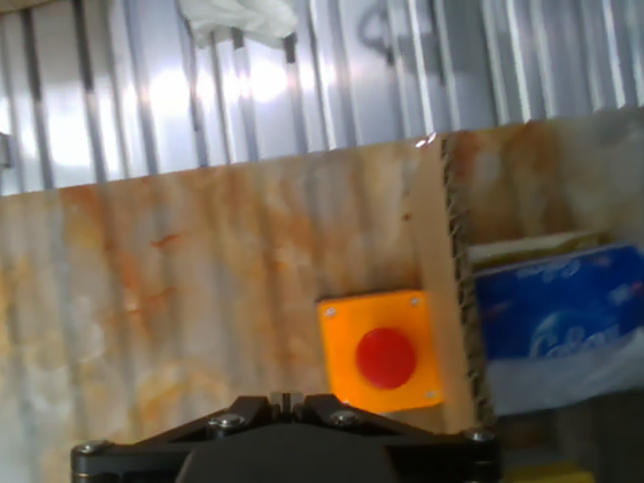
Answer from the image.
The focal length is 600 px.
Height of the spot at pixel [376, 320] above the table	6.5 cm
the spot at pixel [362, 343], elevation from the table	8.3 cm
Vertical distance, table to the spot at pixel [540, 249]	2.1 cm
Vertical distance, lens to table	47.6 cm
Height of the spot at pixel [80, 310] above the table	0.0 cm
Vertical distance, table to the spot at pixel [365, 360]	8.4 cm
